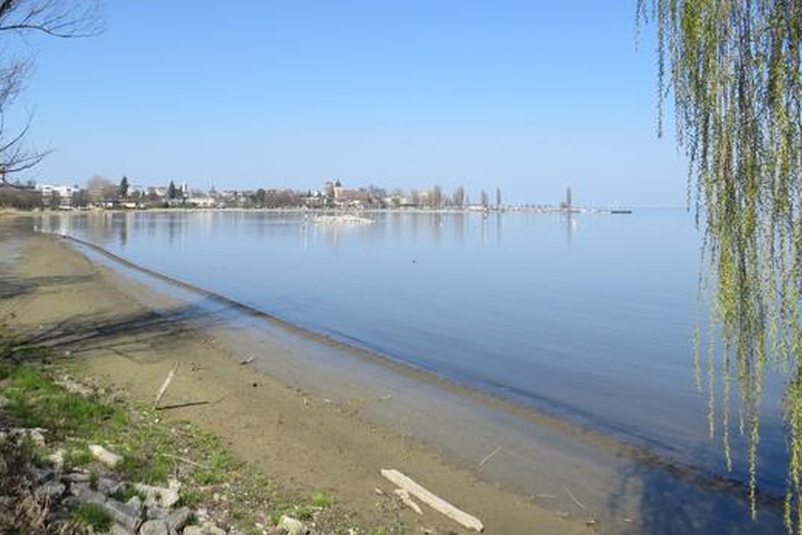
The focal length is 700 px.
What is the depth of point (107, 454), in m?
7.916
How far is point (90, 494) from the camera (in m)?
6.246
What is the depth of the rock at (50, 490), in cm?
602.0
